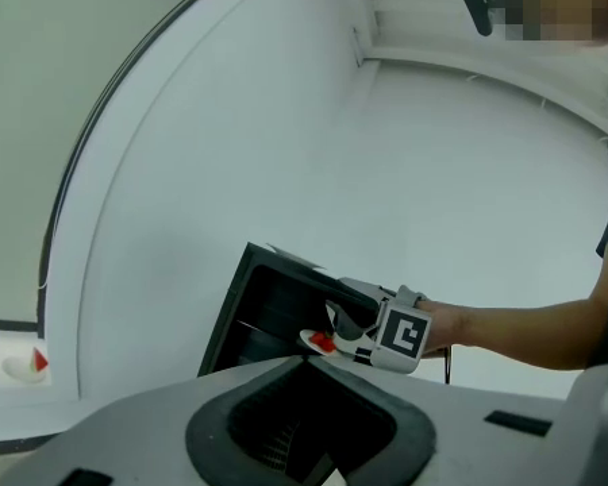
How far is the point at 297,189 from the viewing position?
1.16m

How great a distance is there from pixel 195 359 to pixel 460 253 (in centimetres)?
140.9

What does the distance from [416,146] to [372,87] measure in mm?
621

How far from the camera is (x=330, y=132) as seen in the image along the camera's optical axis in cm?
126.8

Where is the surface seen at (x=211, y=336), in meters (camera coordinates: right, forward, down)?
(-0.205, 0.399, 0.206)

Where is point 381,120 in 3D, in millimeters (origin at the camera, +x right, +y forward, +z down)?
(505, 1194, -806)

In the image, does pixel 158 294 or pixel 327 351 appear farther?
pixel 158 294

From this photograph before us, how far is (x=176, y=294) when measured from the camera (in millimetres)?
671

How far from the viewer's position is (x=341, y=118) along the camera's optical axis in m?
1.26

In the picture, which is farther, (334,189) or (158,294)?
(334,189)

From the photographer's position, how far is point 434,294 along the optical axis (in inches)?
35.28

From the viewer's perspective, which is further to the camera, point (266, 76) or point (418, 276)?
point (418, 276)

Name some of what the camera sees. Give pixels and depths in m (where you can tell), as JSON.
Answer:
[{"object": "strawberry plate", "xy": [322, 342], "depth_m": 0.460}, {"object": "fridge", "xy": [262, 311]}]

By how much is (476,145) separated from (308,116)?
3.297 ft

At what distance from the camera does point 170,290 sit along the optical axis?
65.0 cm

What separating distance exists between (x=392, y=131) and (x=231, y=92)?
0.98m

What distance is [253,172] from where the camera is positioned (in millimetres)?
843

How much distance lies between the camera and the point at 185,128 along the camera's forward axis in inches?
21.54
